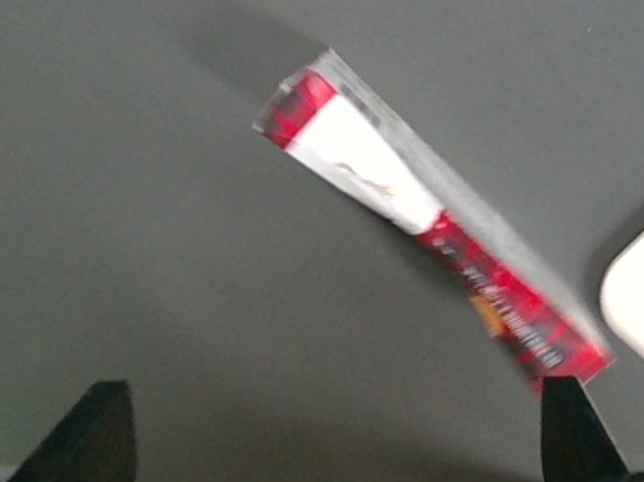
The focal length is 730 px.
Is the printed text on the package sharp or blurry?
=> Blurry
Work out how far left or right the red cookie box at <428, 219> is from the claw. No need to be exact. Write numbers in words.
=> thirty-three millimetres to the right
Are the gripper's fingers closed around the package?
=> No, they aren't gripping it
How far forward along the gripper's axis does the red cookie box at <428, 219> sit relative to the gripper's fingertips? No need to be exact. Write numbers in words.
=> one hundred eighty-three millimetres
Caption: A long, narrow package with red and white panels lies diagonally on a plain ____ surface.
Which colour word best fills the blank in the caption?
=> Grey
